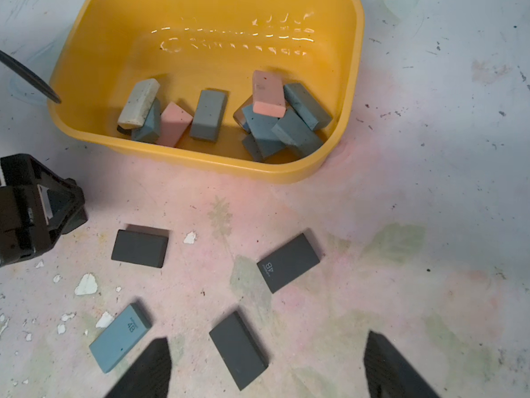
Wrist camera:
**Question:** Which side of the blue-grey eraser at column 129, row 327 do I nudge, left or right, so it ends up farther from the middle of the image?
**Answer:** right

**Question:** Is the pink eraser at column 269, row 98's pixel column index in the image higher than the blue-grey eraser at column 129, row 327's?
**Answer:** yes

